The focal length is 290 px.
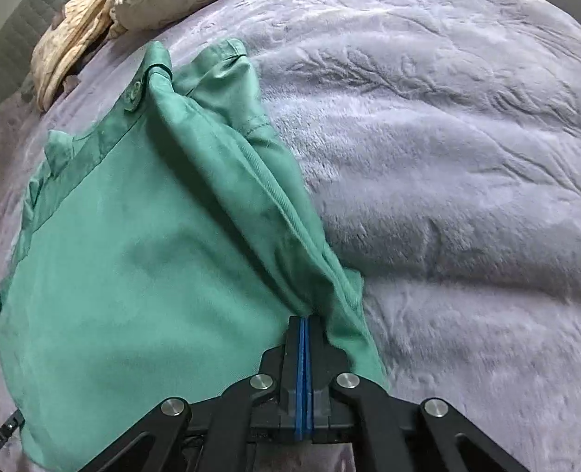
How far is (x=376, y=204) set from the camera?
12.0 centimetres

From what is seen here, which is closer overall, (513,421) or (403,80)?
(513,421)

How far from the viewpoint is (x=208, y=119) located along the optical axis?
0.144 m

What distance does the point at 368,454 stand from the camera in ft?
0.156

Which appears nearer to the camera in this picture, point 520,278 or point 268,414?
point 268,414

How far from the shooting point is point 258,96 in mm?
149

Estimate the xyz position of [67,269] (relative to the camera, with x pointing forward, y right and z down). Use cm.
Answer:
(14.4, -14.8, 1.9)

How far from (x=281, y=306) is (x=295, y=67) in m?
0.146

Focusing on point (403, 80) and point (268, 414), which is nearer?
point (268, 414)

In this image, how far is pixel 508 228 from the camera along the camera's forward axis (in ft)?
0.308

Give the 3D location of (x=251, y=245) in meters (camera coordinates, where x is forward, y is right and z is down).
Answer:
(0.121, -0.017, 0.004)

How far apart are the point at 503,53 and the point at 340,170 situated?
137 millimetres

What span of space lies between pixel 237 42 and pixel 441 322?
220 mm

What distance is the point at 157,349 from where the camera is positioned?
118 mm

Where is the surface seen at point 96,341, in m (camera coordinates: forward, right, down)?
(0.124, -0.110, 0.057)

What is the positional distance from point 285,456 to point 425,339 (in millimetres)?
85

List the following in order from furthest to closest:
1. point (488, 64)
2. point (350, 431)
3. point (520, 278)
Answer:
point (488, 64), point (520, 278), point (350, 431)

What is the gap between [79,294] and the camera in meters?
0.136

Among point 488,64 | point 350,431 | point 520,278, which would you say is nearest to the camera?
point 350,431

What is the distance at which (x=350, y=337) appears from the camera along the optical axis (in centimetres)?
10.3

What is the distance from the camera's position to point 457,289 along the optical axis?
0.101m

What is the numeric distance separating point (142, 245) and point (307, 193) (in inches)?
3.58

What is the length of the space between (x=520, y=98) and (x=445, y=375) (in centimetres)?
14.8
